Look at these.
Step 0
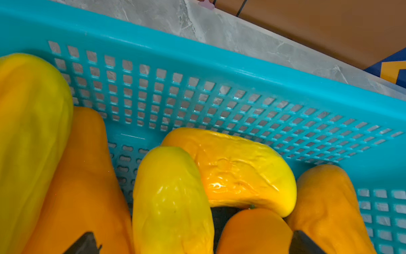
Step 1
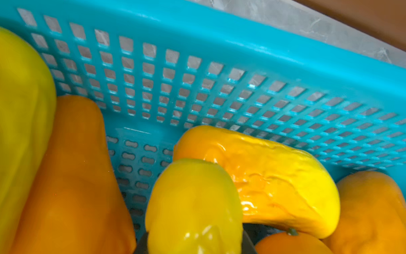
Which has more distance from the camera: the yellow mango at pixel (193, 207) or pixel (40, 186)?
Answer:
pixel (40, 186)
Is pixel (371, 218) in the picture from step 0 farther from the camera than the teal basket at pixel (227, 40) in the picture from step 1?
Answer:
yes
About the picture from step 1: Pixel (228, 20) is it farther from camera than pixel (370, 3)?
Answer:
no
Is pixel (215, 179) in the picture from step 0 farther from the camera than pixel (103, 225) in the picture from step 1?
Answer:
yes
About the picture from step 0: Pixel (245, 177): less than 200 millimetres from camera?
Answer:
yes
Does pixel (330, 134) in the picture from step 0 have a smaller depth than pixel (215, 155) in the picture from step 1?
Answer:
no
